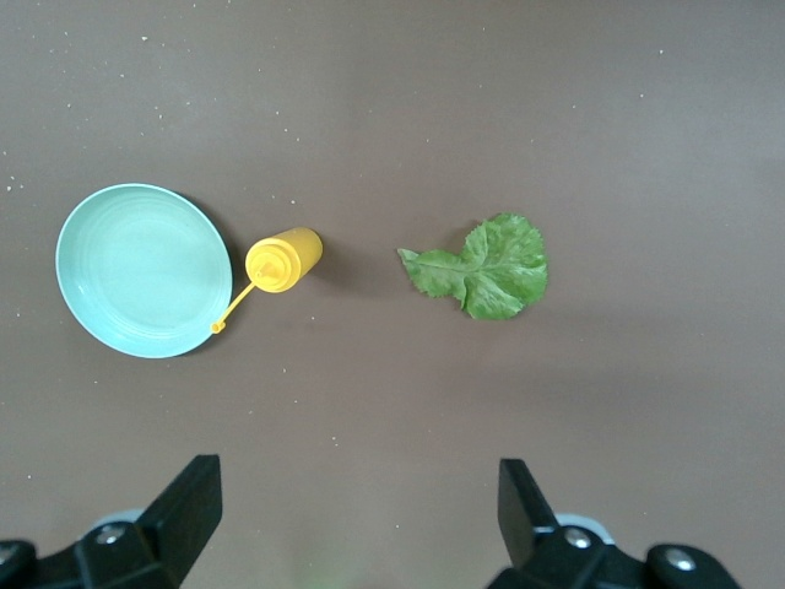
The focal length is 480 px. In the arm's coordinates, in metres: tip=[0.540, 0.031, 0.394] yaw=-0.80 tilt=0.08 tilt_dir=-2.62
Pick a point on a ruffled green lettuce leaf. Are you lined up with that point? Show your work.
Ruffled green lettuce leaf: pixel (480, 268)
Where the gripper would land: (389, 281)
Error right in the picture ≈ 0.103 m
Error up in the picture ≈ 0.017 m
Picture right, in the arm's axes = (cos(yaw), sin(yaw)) = (cos(-0.80), sin(-0.80)) = (0.697, -0.717)
Picture up, in the arm's axes = (-sin(yaw), cos(yaw)) = (0.717, 0.697)
Move = error right × picture right + error up × picture up = 0.103 × (0.697, -0.717) + 0.017 × (0.717, 0.697) = (0.084, -0.062) m
New position = tip + move = (0.540, 0.031) + (0.084, -0.062) = (0.624, -0.031) m
Distance to move = √(0.084² + (-0.062)²) = 0.104 m
Lined up (within 0.02 m)? 0.104 ≥ 0.02, so no
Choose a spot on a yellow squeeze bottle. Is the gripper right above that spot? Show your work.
Yellow squeeze bottle: pixel (282, 260)
Where the gripper would land: (389, 281)
Error right in the picture ≈ -0.085 m
Error up in the picture ≈ 0.043 m
Picture right, in the arm's axes = (cos(yaw), sin(yaw)) = (cos(-0.80), sin(-0.80)) = (0.697, -0.717)
Picture up, in the arm's axes = (-sin(yaw), cos(yaw)) = (0.717, 0.697)
Move = error right × picture right + error up × picture up = -0.085 × (0.697, -0.717) + 0.043 × (0.717, 0.697) = (-0.028, 0.091) m
New position = tip + move = (0.540, 0.031) + (-0.028, 0.091) = (0.512, 0.122) m
Distance to move = √((-0.028)² + 0.091²) = 0.095 m
Lined up (within 0.02 m)? 0.095 ≥ 0.02, so no
